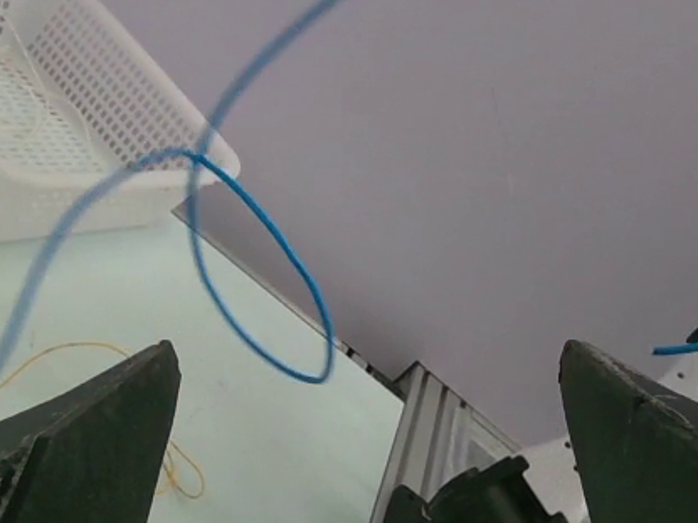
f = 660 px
How far from the spot at (690, 427) is the spot at (123, 224) in meters?
0.590
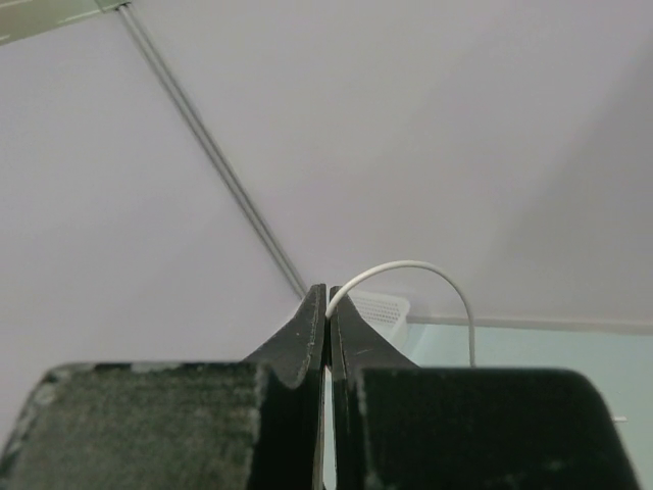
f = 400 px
How far from the spot at (265, 286) is the spot at (390, 293) in meters?
0.351
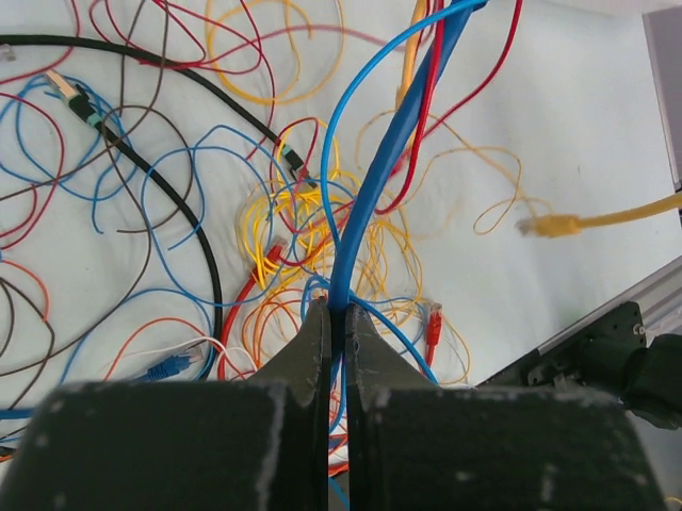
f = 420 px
How far from the spot at (548, 22) is the spot at (162, 204) in meters?
0.448
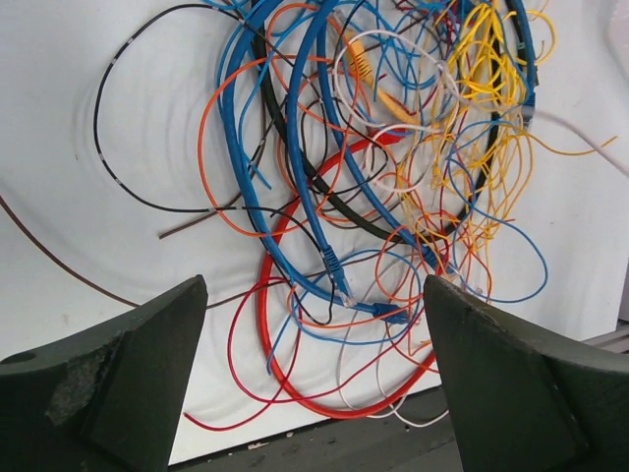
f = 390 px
How far from the spot at (521, 265) is the spot at (104, 352) in meters?
0.431
